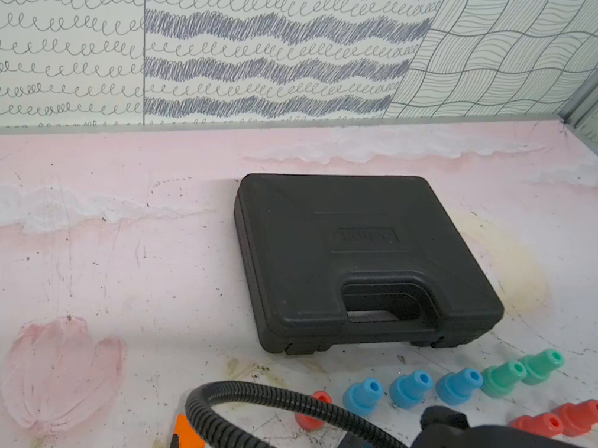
the spot at [110, 322] vs the spot at [99, 144] closest ... the spot at [110, 322]
the spot at [442, 221] vs the spot at [280, 87] closest ... the spot at [442, 221]
the spot at [106, 69] z distance from camera ... 0.507 m
depth to the spot at [20, 91] ... 0.475 m
viewer distance to the spot at [484, 377] ... 0.443 m
